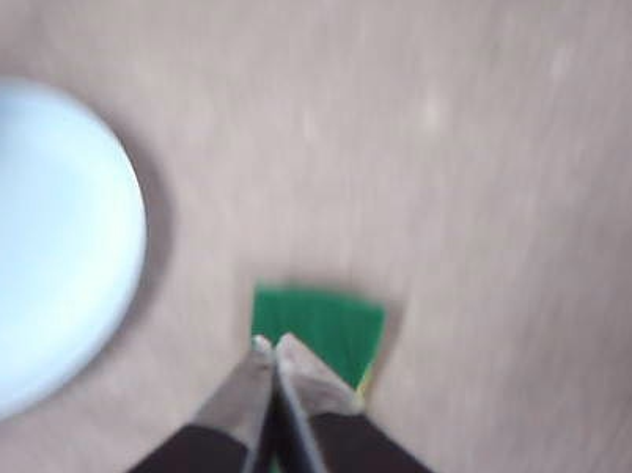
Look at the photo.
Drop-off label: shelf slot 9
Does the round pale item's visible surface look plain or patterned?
Mostly plain
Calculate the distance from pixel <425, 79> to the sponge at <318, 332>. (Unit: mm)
They're about 192 mm apart.
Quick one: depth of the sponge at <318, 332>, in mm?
Somewhere near 347 mm.
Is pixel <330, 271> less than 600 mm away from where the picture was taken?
yes
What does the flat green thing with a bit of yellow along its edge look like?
A kitchen sponge
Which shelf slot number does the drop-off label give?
The drop-off label gives shelf slot 9.
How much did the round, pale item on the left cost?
I can't tell its price from the photo.
